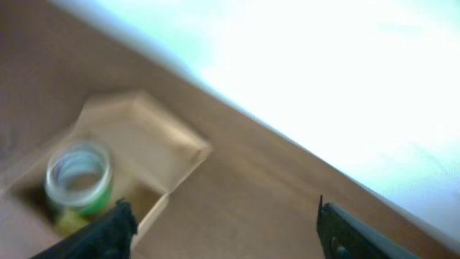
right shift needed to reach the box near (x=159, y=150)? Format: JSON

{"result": false}

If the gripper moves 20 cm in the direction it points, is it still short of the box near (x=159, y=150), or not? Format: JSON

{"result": true}

